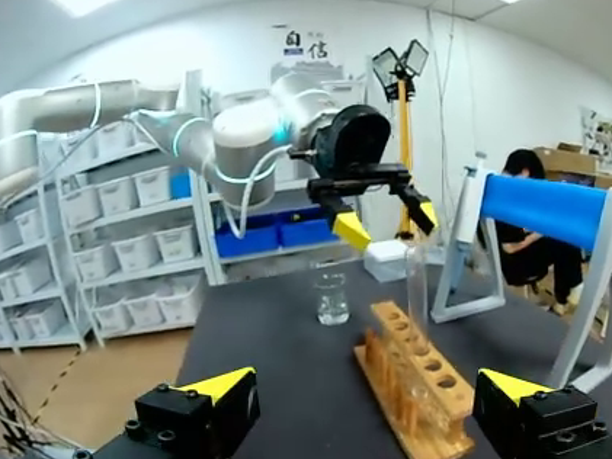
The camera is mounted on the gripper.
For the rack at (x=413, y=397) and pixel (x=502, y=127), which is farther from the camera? pixel (x=502, y=127)
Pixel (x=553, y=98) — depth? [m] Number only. 2.58
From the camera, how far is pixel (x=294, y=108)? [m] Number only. 0.44
